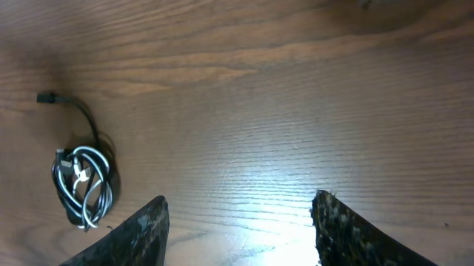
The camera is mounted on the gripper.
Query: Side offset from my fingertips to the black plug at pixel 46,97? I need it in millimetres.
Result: left by 272
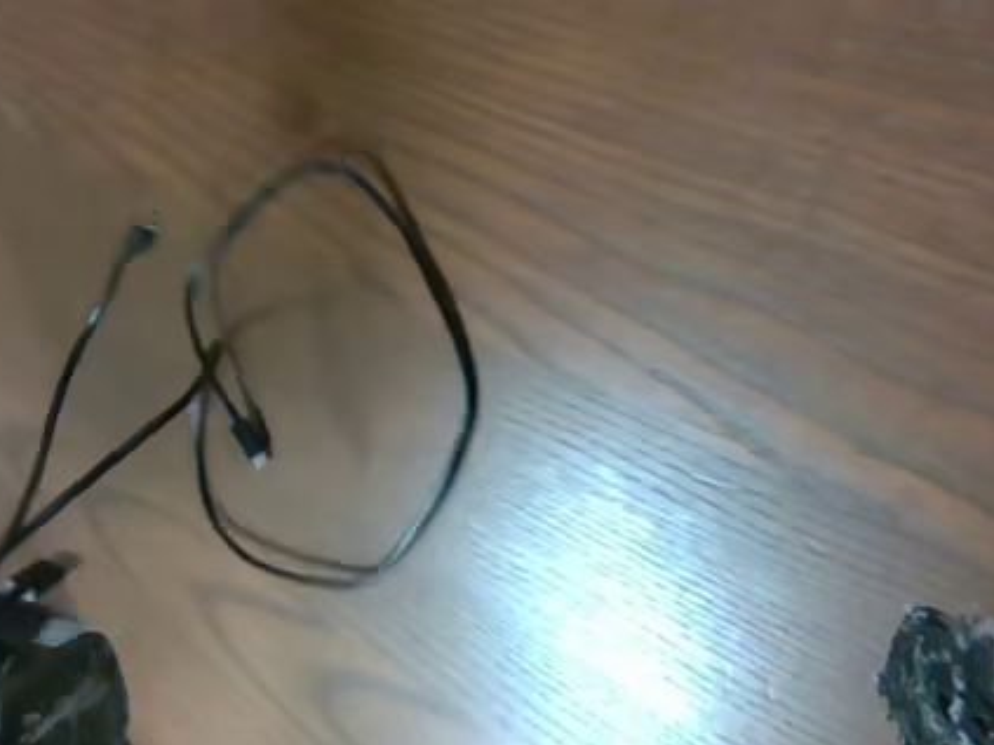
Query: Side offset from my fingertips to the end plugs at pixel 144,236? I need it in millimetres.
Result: left by 189
